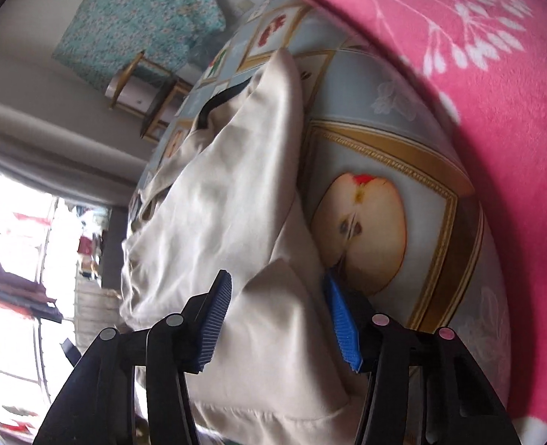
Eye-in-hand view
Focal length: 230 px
Comparing how far the spot at [461, 179] and the spot at [380, 129] are from the camera, the farther is the spot at [380, 129].
Comparing how far the tablecloth located at [365, 220] and the spot at [220, 380] are from the camera, the farther is the spot at [220, 380].
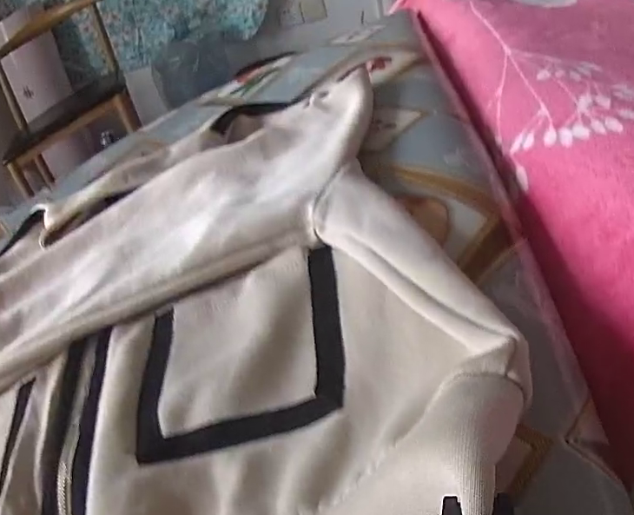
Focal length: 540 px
Comparing how far the spot at [241, 236] and the spot at [414, 337] are from the camera, the farther is the spot at [241, 236].
Comparing how far the spot at [590, 79] and the spot at [477, 77] are from the camera, the farther is the spot at [477, 77].
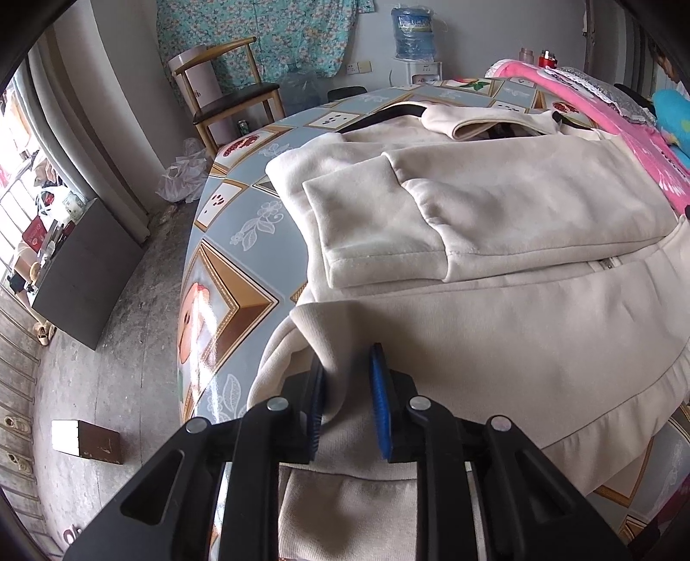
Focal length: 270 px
Comparing how far the cream zip-up jacket located at [495, 207] and the blue picture-print cloth located at [224, 268] are from the camera, the farther is the blue picture-print cloth.
Comparing how far the wooden chair located at [228, 86] and the spot at [419, 326] are from the camera, the farther is the wooden chair located at [228, 86].
